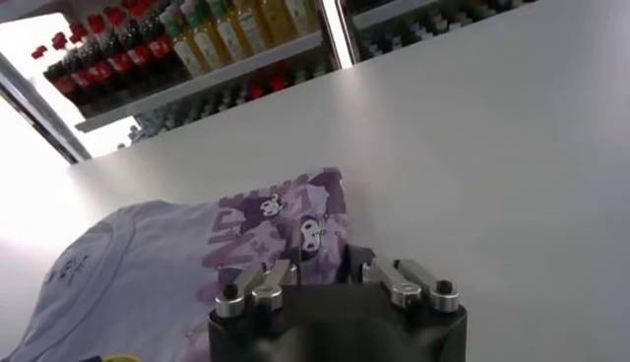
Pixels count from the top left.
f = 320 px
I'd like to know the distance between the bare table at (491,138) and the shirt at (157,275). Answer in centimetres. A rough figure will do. Looks like 30 centimetres.
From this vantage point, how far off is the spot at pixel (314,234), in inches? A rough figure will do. Its depth is about 9 inches.
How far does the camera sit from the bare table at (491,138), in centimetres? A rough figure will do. About 27 centimetres.
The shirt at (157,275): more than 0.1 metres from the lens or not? Yes.
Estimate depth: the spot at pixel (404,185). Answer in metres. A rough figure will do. 0.26 metres, roughly.
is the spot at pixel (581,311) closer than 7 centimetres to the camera No.
